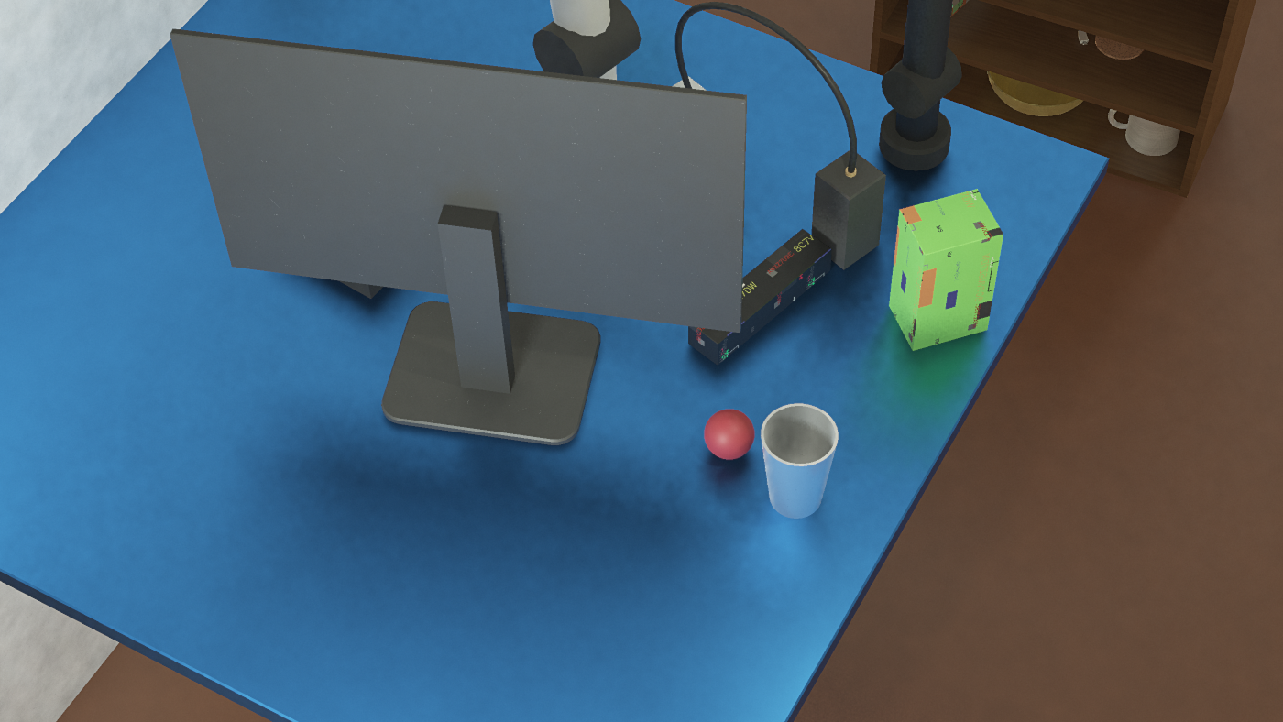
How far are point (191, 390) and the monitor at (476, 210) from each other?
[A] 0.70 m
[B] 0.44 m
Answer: B
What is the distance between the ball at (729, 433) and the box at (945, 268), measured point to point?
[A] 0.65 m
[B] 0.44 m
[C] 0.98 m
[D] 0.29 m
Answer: D
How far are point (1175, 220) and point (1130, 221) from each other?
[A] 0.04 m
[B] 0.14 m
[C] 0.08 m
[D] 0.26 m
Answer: C
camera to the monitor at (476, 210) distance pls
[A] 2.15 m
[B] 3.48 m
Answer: A
